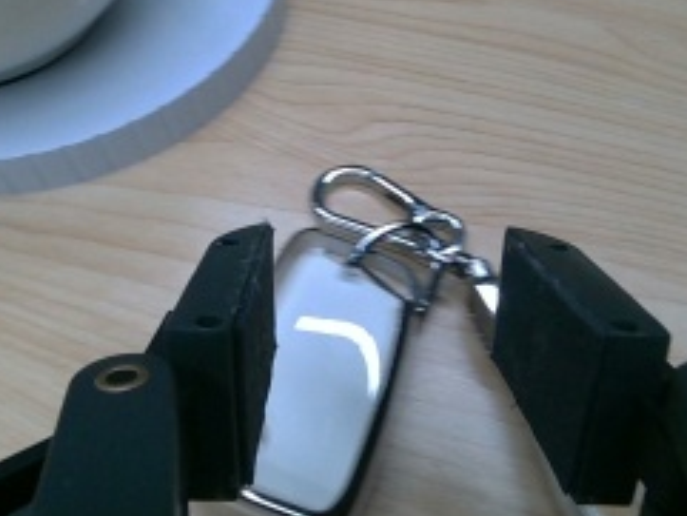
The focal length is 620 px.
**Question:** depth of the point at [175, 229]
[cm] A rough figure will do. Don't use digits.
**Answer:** eighteen centimetres

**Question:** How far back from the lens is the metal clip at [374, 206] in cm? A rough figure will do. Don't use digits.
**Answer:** eighteen centimetres

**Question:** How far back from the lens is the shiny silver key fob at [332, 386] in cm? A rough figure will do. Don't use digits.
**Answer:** fourteen centimetres

